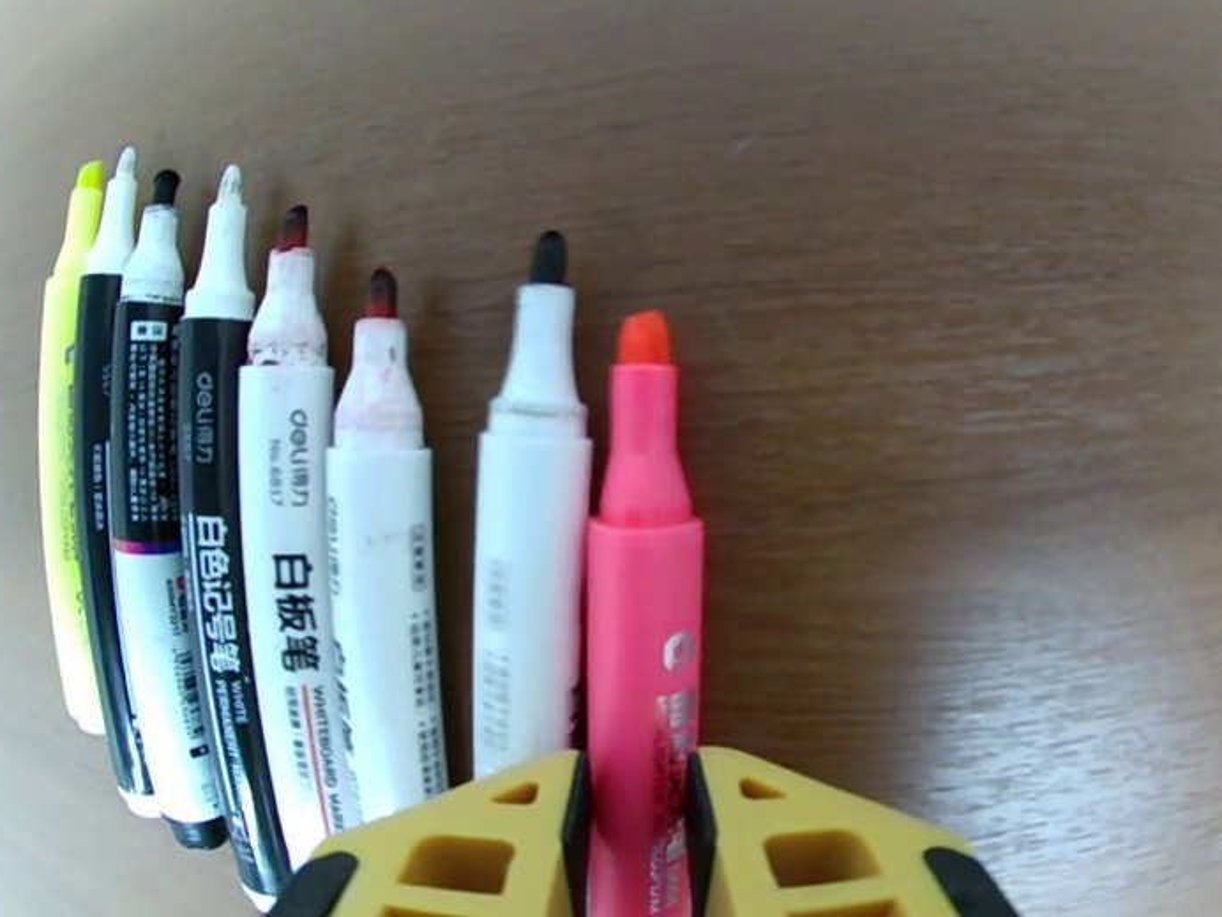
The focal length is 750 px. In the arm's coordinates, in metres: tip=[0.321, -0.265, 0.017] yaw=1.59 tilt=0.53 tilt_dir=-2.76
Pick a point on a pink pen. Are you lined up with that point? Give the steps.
Pink pen: at (643, 585)
Where the gripper would land: (665, 767)
Offset right in the picture: about -0.001 m
Offset up in the picture: about 0.027 m
Picture right, in the arm's axes = (cos(yaw), sin(yaw)) = (cos(1.59), sin(1.59)) = (-0.019, 1.000)
Picture up, in the arm's axes = (-sin(yaw), cos(yaw)) = (-1.000, -0.019)
Move = offset right * picture right + offset up * picture up = -0.001 * (-0.019, 1.000) + 0.027 * (-1.000, -0.019) = (-0.027, -0.002) m
New position = tip + move = (0.321, -0.265) + (-0.027, -0.002) = (0.294, -0.267) m
Distance to move = sqrt((-0.027)^2 + (-0.002)^2) = 0.027 m
Lined up (within 0.02 m)? 0.027 >= 0.02, so no
